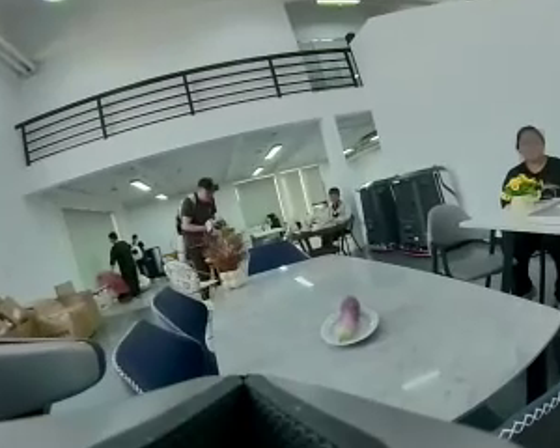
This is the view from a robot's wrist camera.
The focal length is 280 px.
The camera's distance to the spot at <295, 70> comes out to 4.6 m.
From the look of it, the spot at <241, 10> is 4.3 m from the camera.
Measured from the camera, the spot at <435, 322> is 0.5 m away.
